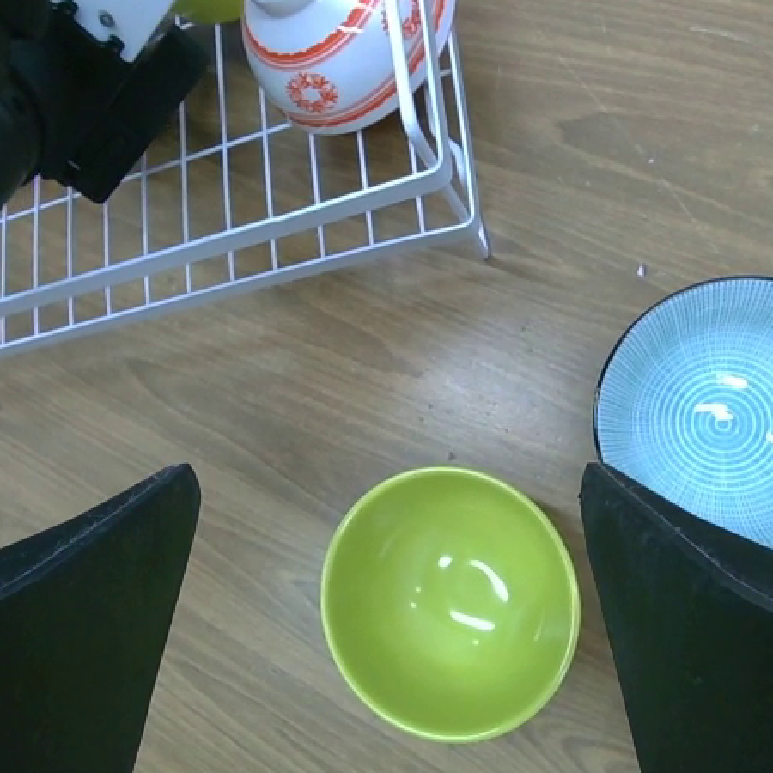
Is the red-patterned white bowl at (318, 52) at a distance of less than 500mm from the tips of the gripper fingers?
yes
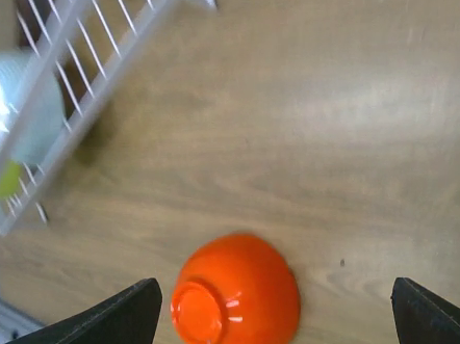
Is the orange bowl at (236, 298) at a distance of less than 200mm from the tips of the gripper fingers?
yes
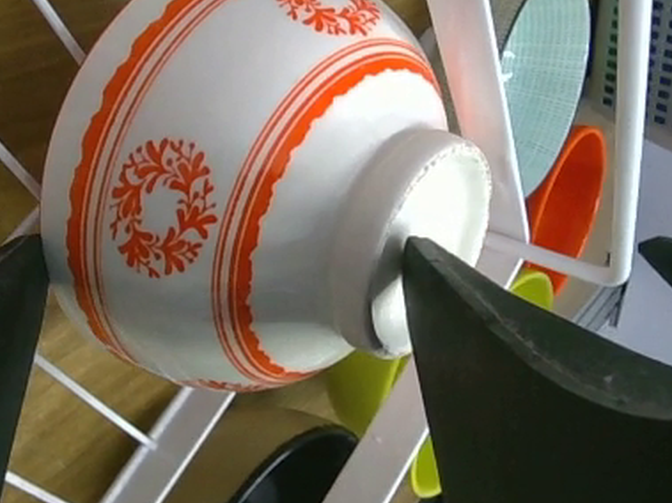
Is the orange bowl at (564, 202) at a distance of less than 500mm from the tips of the gripper fingers?
yes
